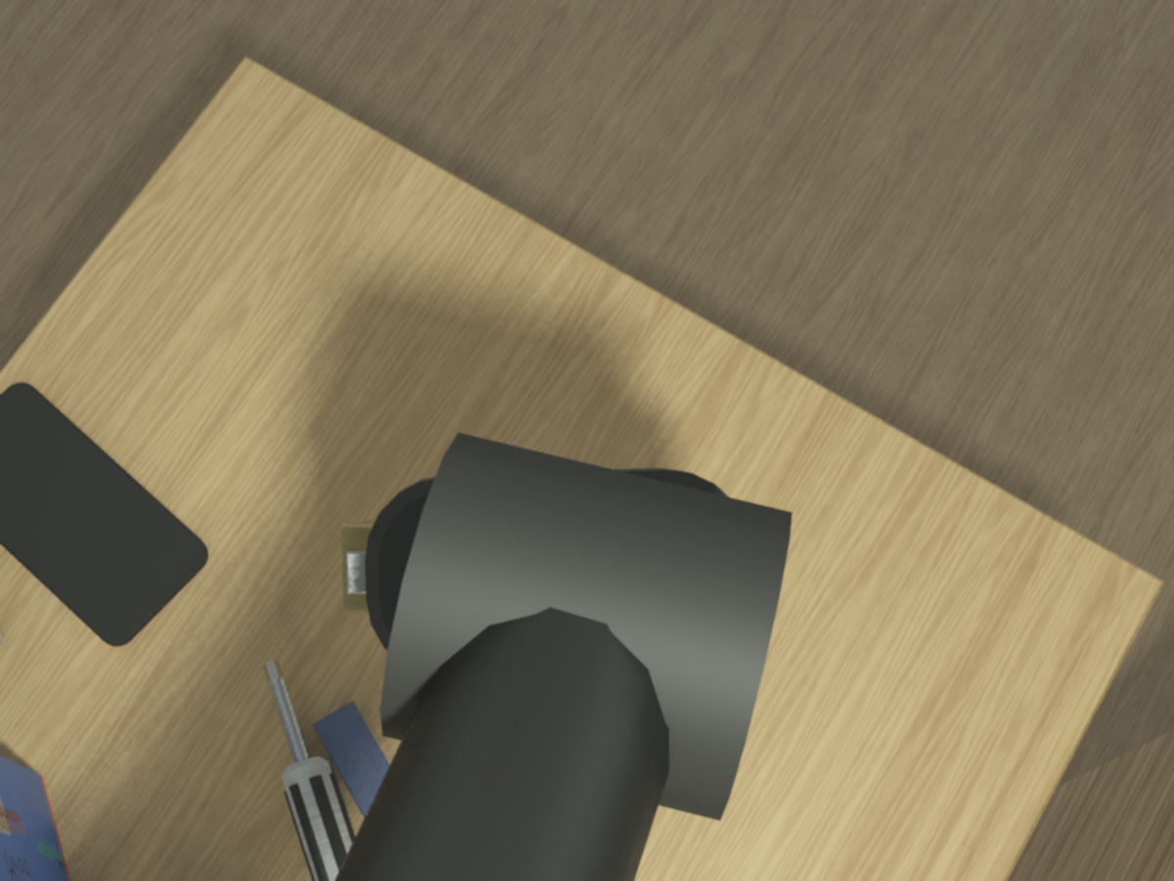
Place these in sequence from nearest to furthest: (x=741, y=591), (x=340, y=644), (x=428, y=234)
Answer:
(x=741, y=591) → (x=340, y=644) → (x=428, y=234)

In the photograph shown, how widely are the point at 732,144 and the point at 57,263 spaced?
0.787m

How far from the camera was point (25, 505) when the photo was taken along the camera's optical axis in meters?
0.933

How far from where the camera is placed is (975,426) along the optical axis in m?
1.968

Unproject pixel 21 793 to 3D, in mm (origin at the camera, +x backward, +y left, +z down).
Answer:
(-843, 269, 168)

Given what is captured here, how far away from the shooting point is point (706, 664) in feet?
1.080

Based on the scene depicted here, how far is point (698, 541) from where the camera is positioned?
339mm

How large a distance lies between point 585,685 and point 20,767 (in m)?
0.614

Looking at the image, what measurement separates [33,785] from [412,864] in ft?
2.101

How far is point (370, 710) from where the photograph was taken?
0.909 m

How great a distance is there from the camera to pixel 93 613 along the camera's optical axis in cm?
91.5

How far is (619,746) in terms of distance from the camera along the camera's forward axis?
1.036ft

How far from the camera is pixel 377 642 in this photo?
921 millimetres

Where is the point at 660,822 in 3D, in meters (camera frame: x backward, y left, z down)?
(-0.893, -0.037, 0.192)

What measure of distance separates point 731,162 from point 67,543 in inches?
50.33

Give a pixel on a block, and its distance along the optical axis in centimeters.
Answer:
(353, 753), 89.0 centimeters

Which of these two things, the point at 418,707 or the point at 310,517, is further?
the point at 310,517

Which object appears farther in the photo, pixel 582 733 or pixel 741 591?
pixel 741 591
